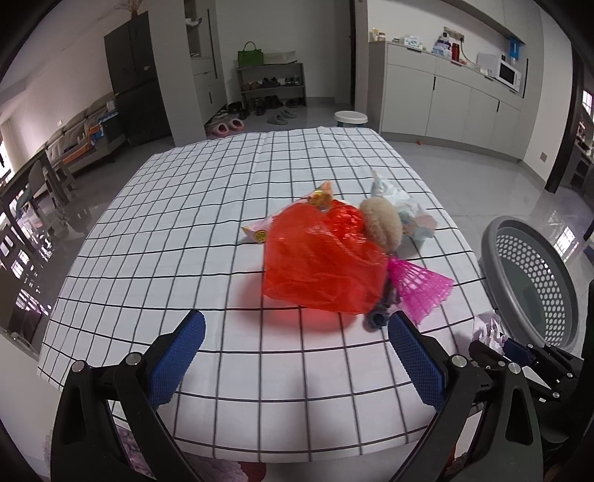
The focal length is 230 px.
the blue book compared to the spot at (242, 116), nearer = can't see any blue book
white stool (x, y) = (351, 119)
beige fuzzy ball pixel = (382, 225)
can see the red plastic bag = yep
estimated depth of the spot at (466, 199) = 42.1 inches
viewer distance to the spot at (437, 266) = 9.7 inches
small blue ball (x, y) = not in this picture
